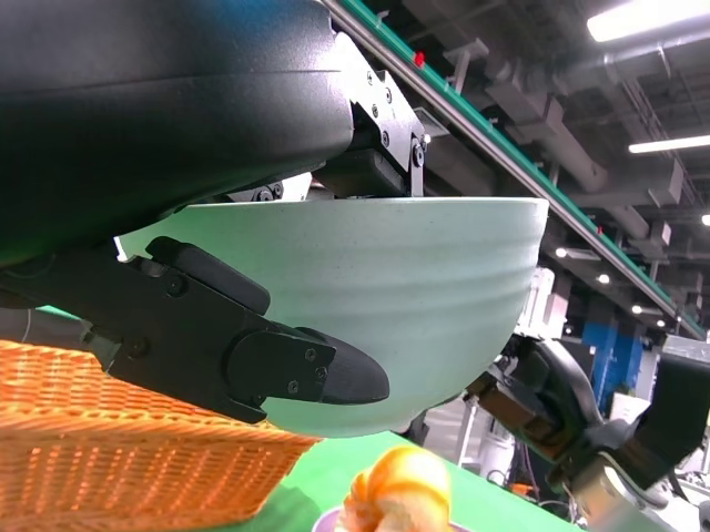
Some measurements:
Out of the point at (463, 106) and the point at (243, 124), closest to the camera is the point at (243, 124).
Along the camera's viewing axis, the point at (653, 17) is 2.8 m out.
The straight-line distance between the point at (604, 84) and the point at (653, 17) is 0.7 m.
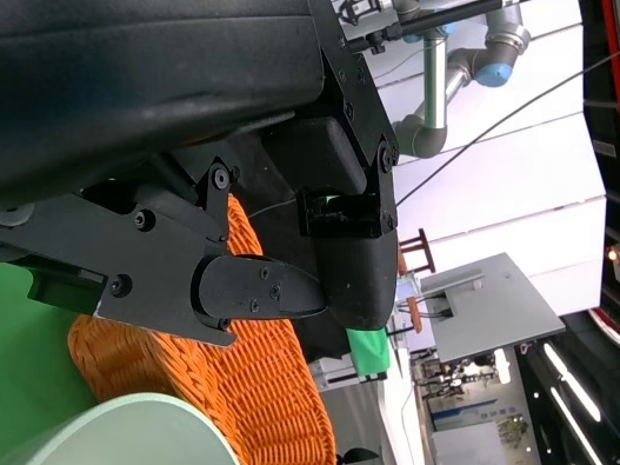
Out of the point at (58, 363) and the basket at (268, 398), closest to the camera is the point at (58, 363).
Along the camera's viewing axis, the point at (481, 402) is 5.2 m out.
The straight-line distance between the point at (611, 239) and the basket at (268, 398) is 4.9 m.
